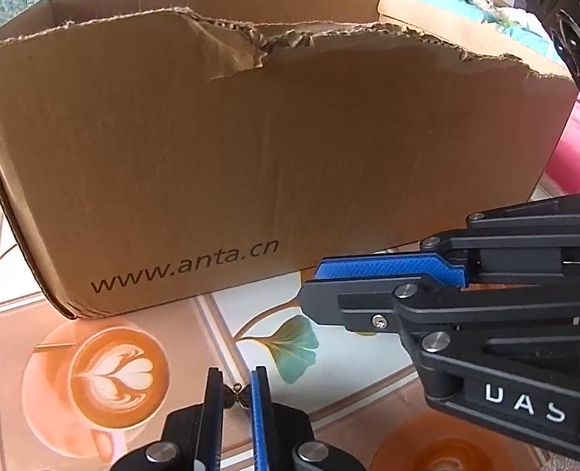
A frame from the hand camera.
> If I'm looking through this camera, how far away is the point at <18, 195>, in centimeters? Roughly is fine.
I'd say 9 centimeters.
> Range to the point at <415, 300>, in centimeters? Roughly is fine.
10 centimeters or so.
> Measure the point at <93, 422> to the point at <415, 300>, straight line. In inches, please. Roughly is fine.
About 4 inches, straight-line.
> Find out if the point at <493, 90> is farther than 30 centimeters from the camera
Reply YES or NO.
NO
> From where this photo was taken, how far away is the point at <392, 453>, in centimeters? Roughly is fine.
Depth: 12 centimeters.
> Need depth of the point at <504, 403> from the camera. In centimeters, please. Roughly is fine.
About 6 centimeters from the camera.
